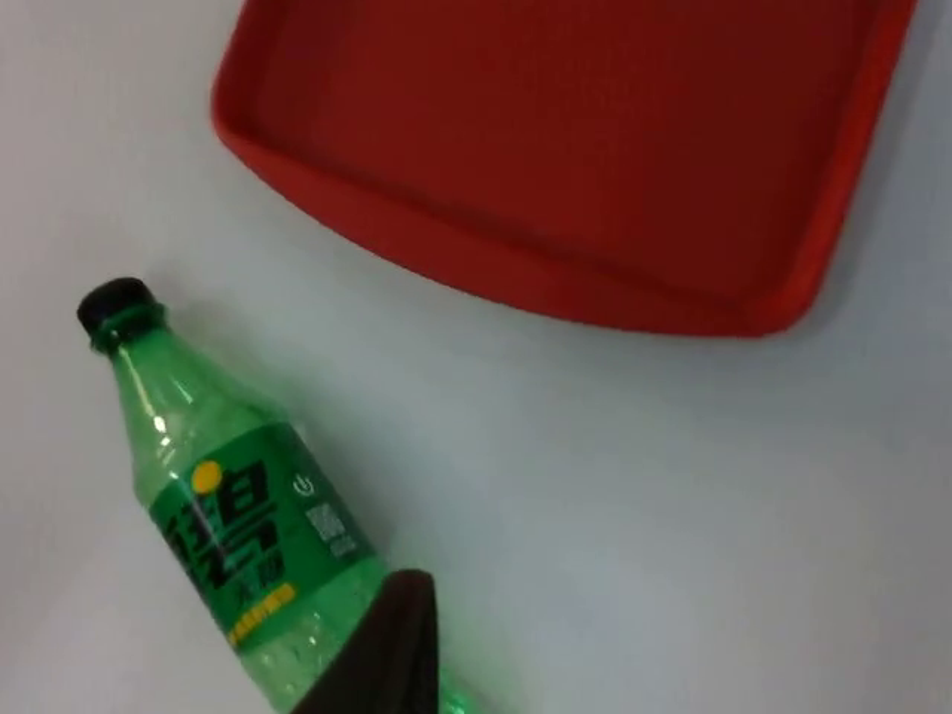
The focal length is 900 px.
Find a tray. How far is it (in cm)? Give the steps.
Position in the image: (565, 150)
Edges: (250, 168), (860, 168)
Span in pixels = 860 - 250 = 610 px
Physical span: about 23.8 cm
Depth = focal length * physical span / span in pixels = 900 * 23.8 / 610 = 35.1 cm
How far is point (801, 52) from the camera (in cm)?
35.7
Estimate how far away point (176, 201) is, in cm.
39.7
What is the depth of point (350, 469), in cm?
36.7
